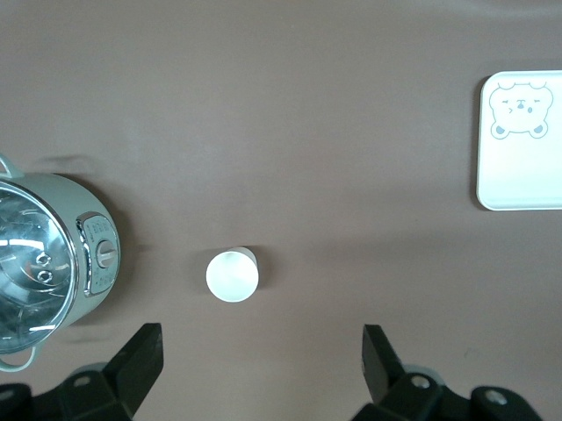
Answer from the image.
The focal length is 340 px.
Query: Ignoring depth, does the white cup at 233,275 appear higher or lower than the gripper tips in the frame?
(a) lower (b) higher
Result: (b)
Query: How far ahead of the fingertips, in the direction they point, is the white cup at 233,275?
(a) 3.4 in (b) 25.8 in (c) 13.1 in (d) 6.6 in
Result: (c)
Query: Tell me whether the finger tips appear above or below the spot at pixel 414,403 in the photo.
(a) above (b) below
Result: (a)
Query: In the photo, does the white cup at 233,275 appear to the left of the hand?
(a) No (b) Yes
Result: (b)
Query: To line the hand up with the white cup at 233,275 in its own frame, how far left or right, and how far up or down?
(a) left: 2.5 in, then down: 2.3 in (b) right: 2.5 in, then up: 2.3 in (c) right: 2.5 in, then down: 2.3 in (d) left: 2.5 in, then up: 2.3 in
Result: (a)
